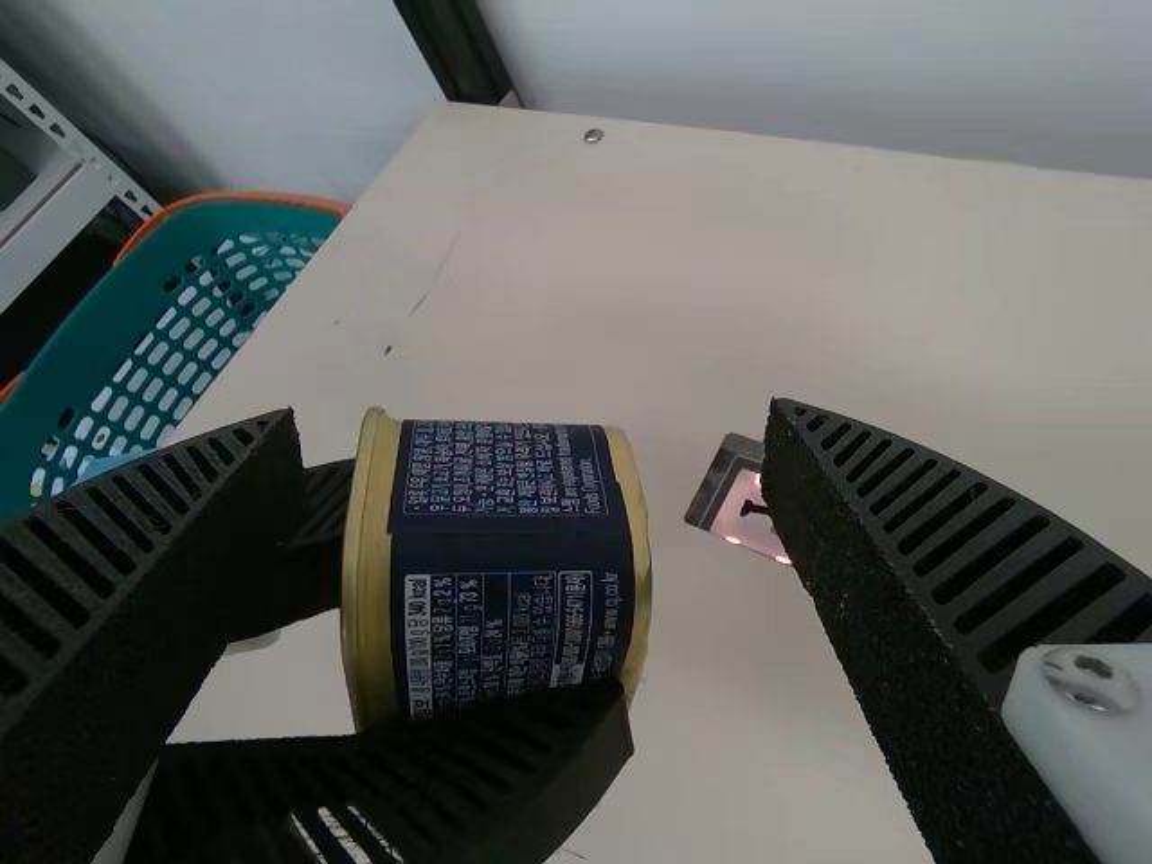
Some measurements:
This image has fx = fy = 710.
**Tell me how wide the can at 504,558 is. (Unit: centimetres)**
Something like 5.2 centimetres.

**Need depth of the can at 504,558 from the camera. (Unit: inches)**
I'd say 4.7 inches.

